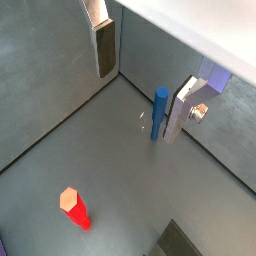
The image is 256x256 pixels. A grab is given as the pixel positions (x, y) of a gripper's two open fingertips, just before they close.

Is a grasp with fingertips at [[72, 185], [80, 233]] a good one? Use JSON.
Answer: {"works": true}

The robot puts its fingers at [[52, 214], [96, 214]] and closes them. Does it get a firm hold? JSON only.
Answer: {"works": true}

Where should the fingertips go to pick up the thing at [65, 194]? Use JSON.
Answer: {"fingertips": [[60, 225], [87, 192]]}

